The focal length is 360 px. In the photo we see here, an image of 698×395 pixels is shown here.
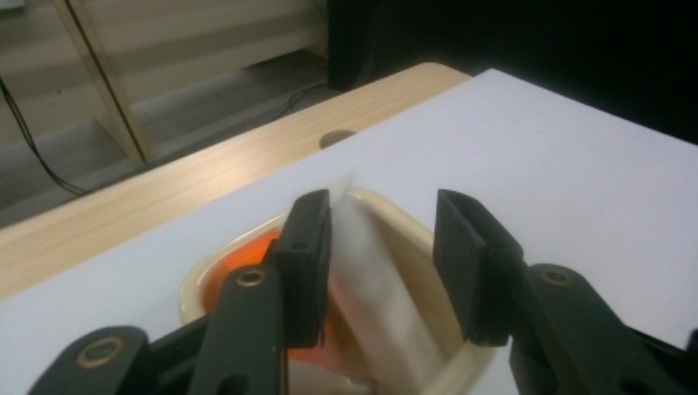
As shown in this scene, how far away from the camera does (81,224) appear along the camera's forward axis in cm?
29.9

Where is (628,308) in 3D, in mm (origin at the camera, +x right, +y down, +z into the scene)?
(176, 70, 224)

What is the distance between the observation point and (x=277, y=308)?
0.060 m

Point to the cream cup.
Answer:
(412, 236)

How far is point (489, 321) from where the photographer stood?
7.8 centimetres

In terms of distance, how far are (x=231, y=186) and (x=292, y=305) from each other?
0.919 ft

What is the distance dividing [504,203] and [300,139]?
21.8 cm

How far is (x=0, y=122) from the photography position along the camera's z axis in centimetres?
101.0

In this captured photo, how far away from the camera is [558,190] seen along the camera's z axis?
0.304 meters

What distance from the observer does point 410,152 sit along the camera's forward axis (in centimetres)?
34.1

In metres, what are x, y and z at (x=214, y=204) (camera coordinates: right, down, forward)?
(-0.108, 0.006, 0.287)

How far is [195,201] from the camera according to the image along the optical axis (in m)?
0.320

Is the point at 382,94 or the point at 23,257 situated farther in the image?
the point at 382,94

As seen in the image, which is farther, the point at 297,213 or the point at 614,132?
the point at 614,132

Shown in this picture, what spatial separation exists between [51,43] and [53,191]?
1.697ft

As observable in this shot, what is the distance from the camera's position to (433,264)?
104 millimetres

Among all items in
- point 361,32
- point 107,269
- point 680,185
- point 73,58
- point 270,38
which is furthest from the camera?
point 270,38

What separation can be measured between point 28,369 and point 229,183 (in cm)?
19.1
